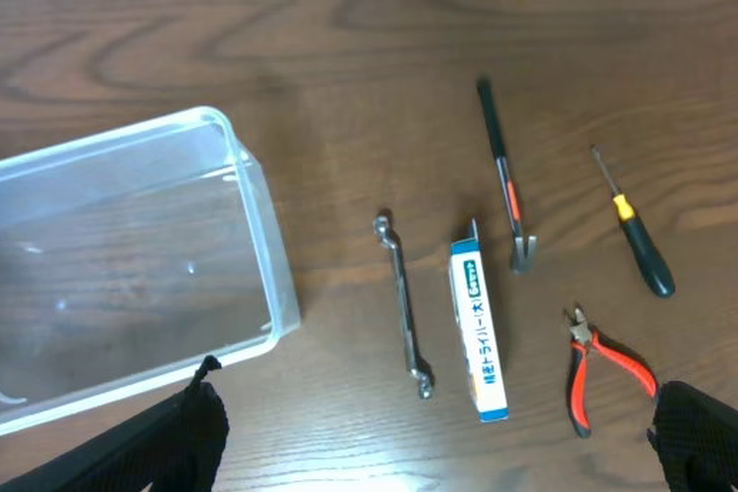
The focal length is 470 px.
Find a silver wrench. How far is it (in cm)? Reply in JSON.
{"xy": [380, 224], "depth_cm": 42.0}
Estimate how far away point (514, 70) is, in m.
0.443
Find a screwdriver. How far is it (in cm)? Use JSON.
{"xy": [654, 267], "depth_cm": 40.4}
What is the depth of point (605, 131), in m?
0.437
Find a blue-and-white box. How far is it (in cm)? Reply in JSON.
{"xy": [466, 267], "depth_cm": 34.5}
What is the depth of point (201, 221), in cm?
42.5
